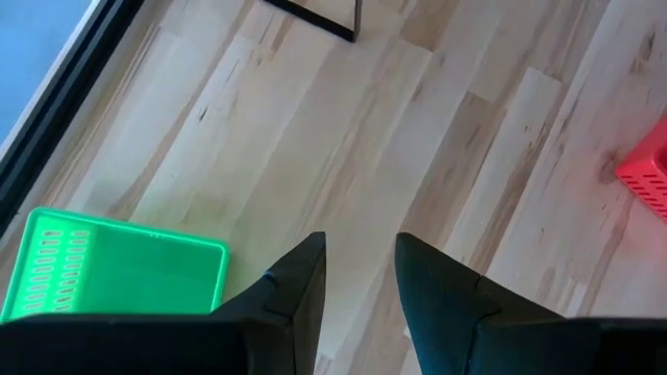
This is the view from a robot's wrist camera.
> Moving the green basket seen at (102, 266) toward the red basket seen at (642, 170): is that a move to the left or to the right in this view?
Right.
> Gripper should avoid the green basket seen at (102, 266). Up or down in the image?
Up.
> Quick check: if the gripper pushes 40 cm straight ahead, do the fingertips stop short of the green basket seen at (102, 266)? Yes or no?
No.
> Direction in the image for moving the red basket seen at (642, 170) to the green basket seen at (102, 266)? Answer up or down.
Down.
